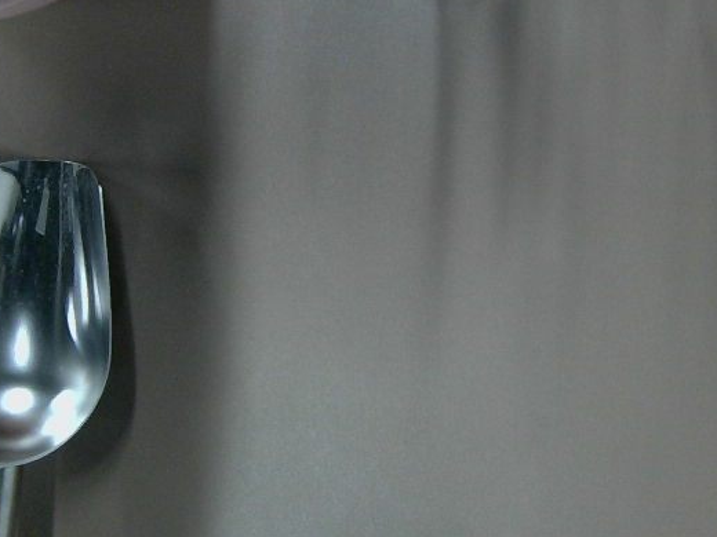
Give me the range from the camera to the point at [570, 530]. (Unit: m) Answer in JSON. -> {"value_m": 0.348}
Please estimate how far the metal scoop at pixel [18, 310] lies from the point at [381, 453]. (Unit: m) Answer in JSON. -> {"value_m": 0.196}
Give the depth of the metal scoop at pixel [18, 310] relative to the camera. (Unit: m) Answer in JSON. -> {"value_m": 0.309}
